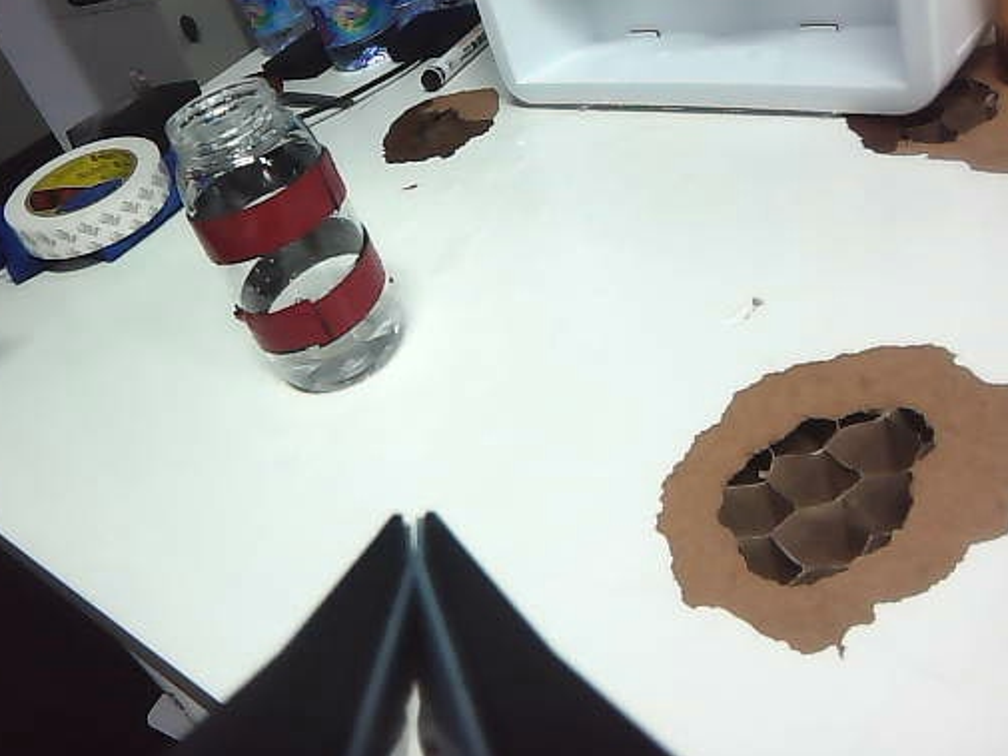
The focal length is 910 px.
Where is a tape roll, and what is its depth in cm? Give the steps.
Position in the image: (108, 186)
Edges: (17, 234), (162, 162)
Size in the image = √((162 - 17)² + (234 - 162)²) = 162 px
True size ≈ 11.0 cm
Depth = focal length · true size / size in the image = 910 · 11.0 / 162 = 61.8 cm
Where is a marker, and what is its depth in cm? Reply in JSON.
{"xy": [440, 70], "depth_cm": 65.2}
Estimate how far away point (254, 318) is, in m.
0.38
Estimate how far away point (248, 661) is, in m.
0.30
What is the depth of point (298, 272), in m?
0.36
